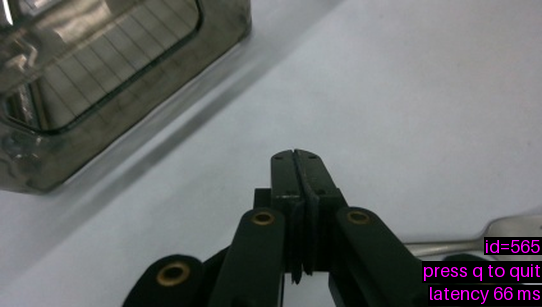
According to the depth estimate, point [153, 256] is 13 cm from the camera.
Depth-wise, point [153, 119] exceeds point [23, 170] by 3 cm.
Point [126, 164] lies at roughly 14 cm from the camera.
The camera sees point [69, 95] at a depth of 11 cm.
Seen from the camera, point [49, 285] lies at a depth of 13 cm.
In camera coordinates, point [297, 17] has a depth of 17 cm.
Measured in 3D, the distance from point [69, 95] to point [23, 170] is 4 cm.
